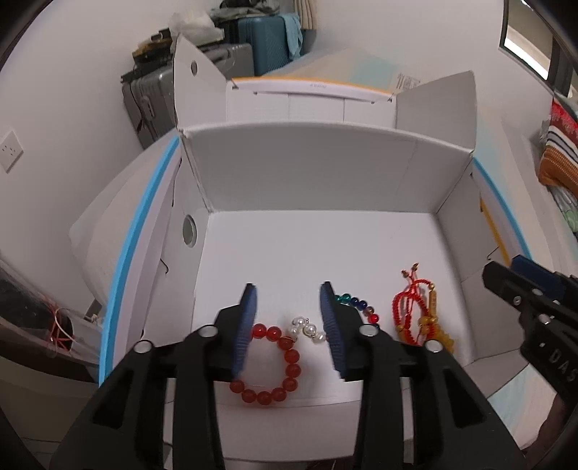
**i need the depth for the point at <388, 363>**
About 0.059 m

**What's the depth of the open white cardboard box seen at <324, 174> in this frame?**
About 0.223 m

